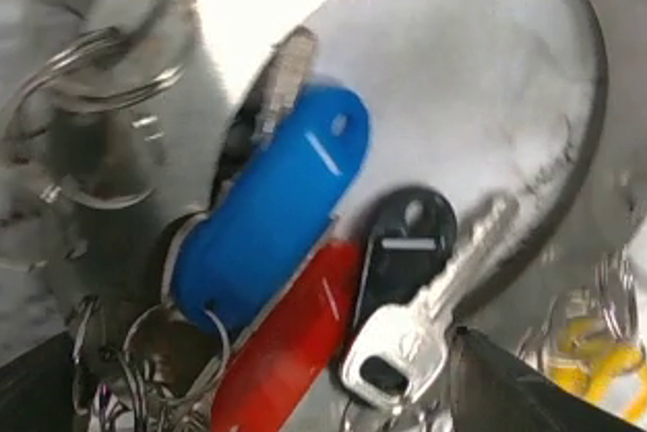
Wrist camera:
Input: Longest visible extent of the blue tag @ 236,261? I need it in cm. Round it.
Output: 5 centimeters
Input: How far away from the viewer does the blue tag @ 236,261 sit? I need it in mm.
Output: 140 millimeters
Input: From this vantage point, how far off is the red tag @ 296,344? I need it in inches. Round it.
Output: 6 inches
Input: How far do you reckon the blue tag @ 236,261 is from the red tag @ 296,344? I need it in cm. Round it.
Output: 2 centimeters
